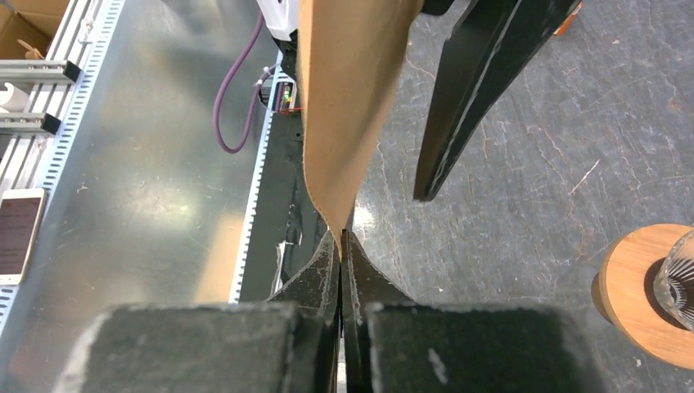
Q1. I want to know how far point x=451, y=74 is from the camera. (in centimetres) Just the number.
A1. 12.5

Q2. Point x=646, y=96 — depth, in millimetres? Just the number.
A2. 501

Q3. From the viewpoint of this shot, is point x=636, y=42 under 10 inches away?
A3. No.

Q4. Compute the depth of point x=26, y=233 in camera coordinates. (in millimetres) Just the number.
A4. 554

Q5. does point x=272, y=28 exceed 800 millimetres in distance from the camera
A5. No.

